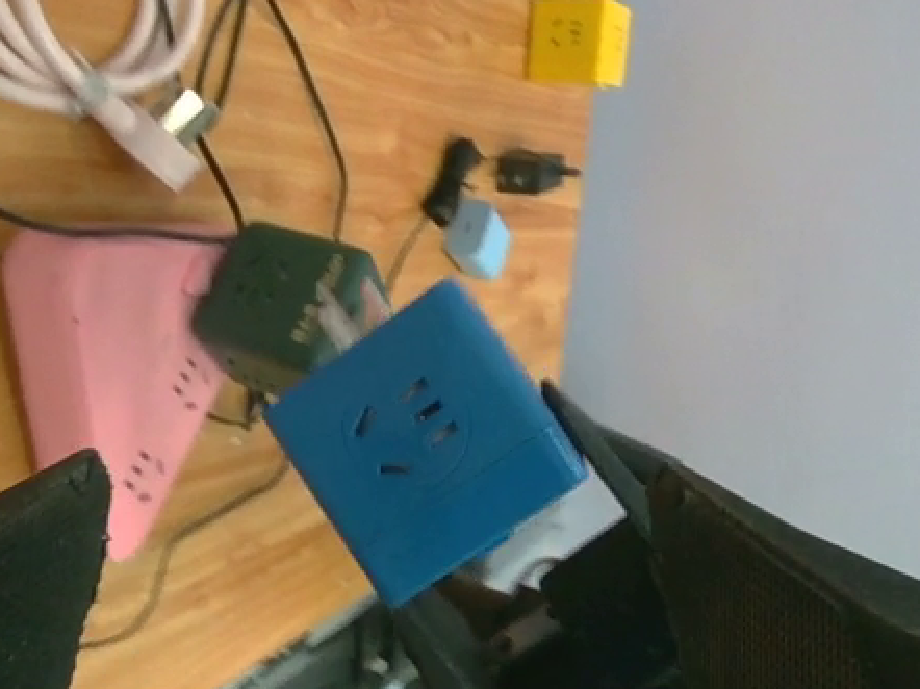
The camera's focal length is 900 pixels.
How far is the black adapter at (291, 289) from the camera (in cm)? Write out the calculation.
Real size ~ 6.9 cm
Opposite edges: (210, 351), (350, 246)
Size in the image = sqrt((350 - 210)**2 + (351 - 246)**2) = 175 px
Distance = focal length * real size / size in the image = 900 * 6.9 / 175 = 35.5 cm
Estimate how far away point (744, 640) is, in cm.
10.2
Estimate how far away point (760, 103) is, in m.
0.79
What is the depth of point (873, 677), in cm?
7.6
